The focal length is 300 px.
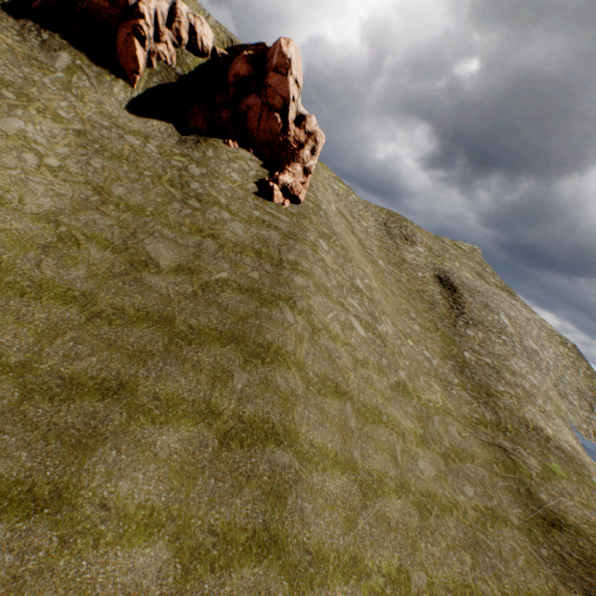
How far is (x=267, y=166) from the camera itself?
24562 millimetres

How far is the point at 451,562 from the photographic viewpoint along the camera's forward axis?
1162 cm

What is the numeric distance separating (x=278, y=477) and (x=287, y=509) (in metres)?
0.95

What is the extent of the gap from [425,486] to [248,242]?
1530 centimetres

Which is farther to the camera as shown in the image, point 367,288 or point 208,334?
point 367,288

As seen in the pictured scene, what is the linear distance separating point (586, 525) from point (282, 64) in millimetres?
33230

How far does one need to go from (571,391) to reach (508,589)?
101ft

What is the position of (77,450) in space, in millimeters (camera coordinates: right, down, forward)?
(-6178, 4271, 8359)

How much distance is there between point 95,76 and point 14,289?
17.0 metres

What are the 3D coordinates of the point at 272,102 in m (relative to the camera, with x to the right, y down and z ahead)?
(-1.98, -15.12, 23.09)

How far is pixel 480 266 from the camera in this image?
59.3m

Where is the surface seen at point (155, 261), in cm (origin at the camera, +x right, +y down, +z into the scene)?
(-678, -175, 1414)

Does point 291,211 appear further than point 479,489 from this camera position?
Yes

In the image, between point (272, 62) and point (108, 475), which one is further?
point (272, 62)

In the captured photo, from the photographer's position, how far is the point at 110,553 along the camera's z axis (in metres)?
7.30

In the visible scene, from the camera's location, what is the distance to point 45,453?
8117 mm

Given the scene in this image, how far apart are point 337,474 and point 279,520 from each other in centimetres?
295

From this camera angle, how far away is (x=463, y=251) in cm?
6191

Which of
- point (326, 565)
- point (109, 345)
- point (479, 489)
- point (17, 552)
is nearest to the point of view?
point (17, 552)

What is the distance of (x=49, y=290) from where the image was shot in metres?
11.3

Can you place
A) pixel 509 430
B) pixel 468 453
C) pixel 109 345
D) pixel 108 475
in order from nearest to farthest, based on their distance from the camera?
pixel 108 475 < pixel 109 345 < pixel 468 453 < pixel 509 430

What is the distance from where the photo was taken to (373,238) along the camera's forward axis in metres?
36.9

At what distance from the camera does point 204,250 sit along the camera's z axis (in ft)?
51.8
